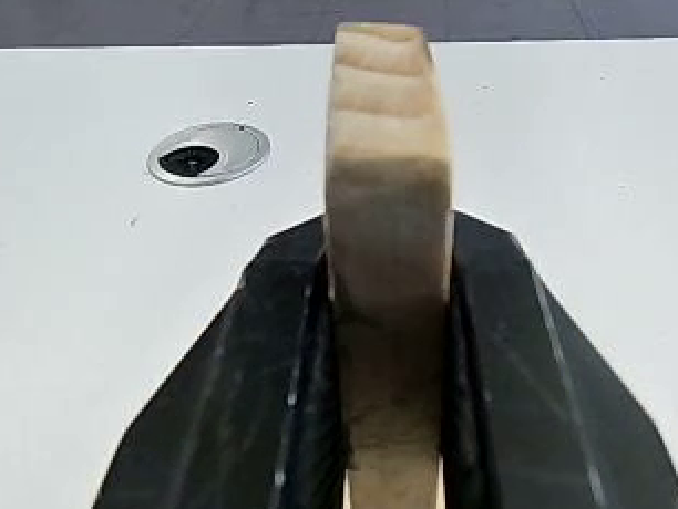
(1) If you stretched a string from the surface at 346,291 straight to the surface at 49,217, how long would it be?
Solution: approximately 8.8 inches
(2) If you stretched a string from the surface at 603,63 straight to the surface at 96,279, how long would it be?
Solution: approximately 9.5 inches
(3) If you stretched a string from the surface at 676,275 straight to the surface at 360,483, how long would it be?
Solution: approximately 6.4 inches
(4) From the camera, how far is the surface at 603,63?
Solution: approximately 12.1 inches
